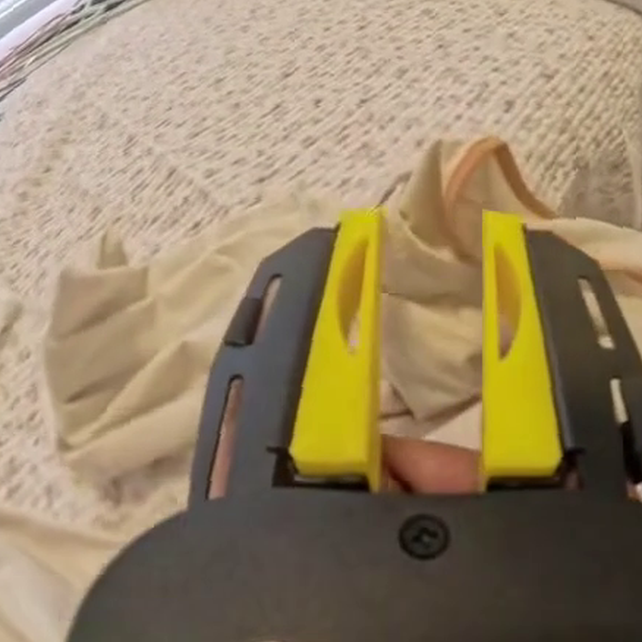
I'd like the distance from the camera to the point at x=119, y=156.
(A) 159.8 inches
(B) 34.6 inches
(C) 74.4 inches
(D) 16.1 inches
D
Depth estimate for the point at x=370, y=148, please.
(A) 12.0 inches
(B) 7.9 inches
A
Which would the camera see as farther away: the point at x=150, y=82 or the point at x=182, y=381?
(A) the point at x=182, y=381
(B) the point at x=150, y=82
B
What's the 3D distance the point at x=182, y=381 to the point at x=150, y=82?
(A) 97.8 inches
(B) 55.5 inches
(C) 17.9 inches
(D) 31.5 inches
C
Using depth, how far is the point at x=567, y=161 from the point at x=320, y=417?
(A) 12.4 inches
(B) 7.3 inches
A
